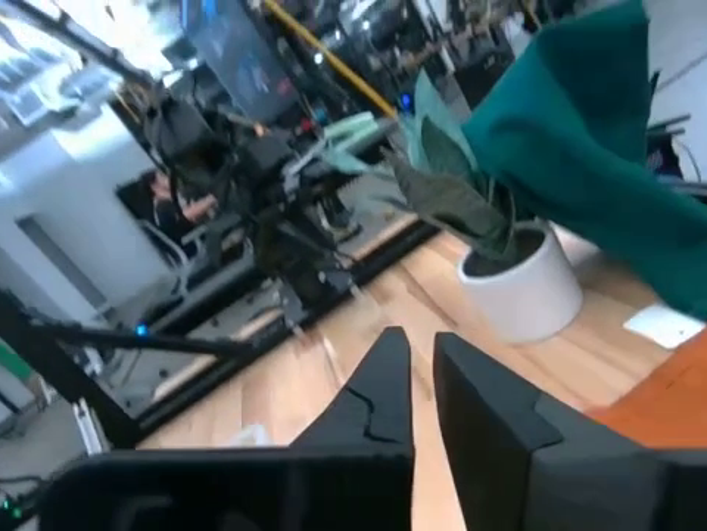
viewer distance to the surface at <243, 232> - 20.9 inches
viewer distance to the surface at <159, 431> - 29.2 inches
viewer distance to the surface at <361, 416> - 2.6 inches
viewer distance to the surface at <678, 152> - 41.7 inches
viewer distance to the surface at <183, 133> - 20.3 inches
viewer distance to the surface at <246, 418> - 24.4 inches
